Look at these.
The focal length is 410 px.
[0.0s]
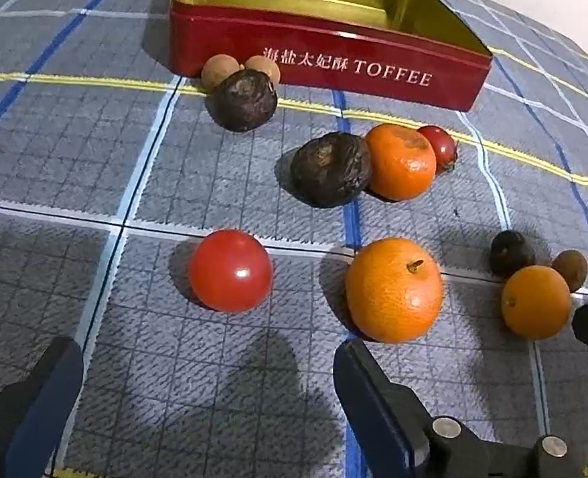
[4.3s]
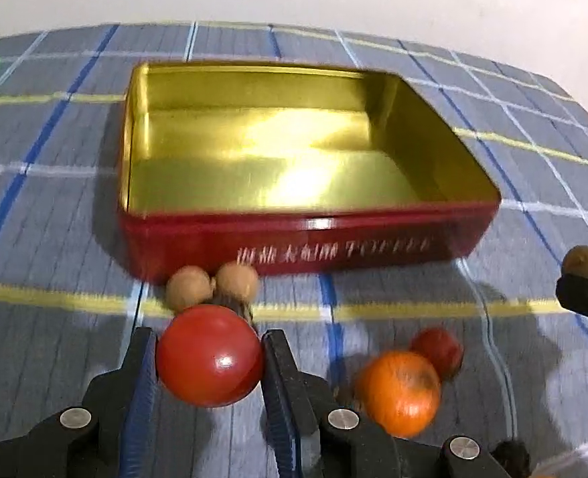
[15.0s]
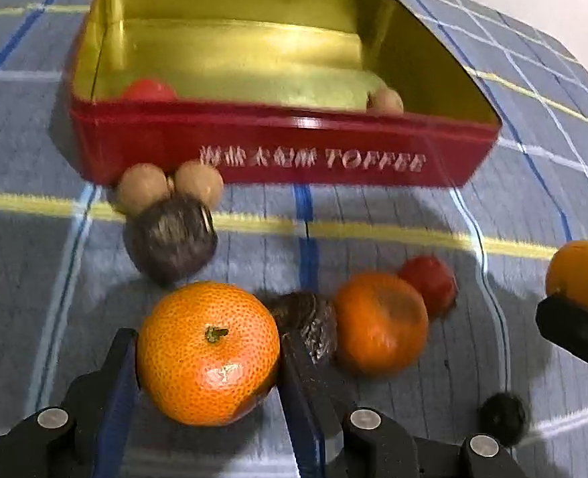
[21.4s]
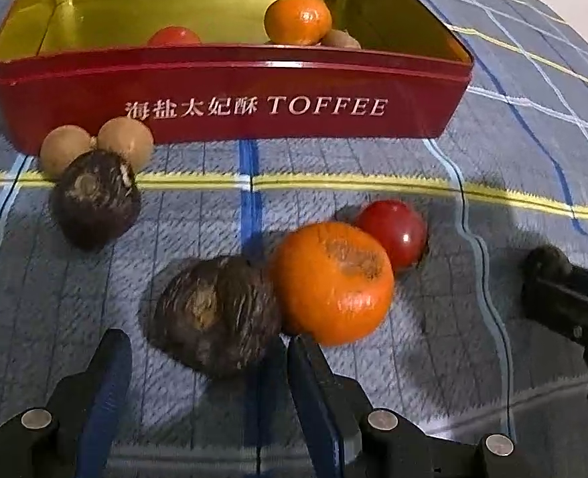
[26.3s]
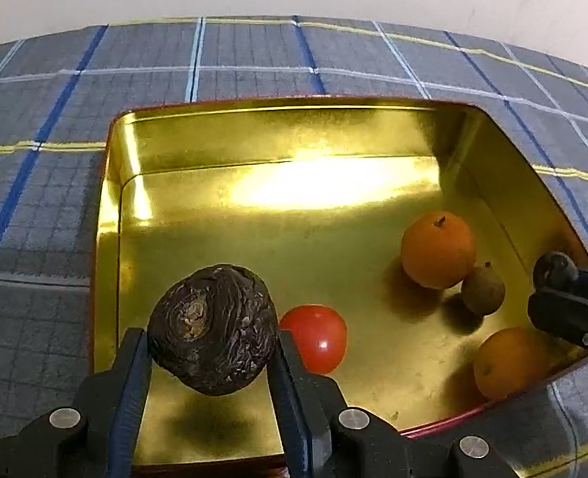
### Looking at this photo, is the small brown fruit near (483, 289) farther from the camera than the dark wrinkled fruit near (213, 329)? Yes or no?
yes

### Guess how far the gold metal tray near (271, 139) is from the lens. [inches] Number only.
9.4

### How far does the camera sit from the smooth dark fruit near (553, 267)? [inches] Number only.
6.4

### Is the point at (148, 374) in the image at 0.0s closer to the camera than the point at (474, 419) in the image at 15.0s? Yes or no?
yes

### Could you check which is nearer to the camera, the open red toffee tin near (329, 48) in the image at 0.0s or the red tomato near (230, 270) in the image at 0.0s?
red tomato

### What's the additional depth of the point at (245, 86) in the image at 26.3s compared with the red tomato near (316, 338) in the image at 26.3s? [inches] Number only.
6.2

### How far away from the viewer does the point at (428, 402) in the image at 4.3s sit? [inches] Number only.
6.7

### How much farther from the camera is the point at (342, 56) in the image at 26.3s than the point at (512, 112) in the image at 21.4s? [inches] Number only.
4.0

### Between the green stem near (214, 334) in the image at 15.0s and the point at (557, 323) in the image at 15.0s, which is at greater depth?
point at (557, 323) in the image at 15.0s

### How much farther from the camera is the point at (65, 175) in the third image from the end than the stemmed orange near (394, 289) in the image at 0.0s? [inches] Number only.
1.3

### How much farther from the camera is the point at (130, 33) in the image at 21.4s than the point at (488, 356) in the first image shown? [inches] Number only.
2.0

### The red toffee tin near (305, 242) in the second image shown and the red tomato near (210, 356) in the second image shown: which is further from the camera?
red toffee tin

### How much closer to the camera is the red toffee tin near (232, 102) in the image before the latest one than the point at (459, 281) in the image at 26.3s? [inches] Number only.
1.3

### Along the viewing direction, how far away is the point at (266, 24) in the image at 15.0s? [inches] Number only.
12.1

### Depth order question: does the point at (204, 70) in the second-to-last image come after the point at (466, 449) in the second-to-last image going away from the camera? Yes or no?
yes

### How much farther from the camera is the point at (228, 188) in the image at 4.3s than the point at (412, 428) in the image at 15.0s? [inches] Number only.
4.7

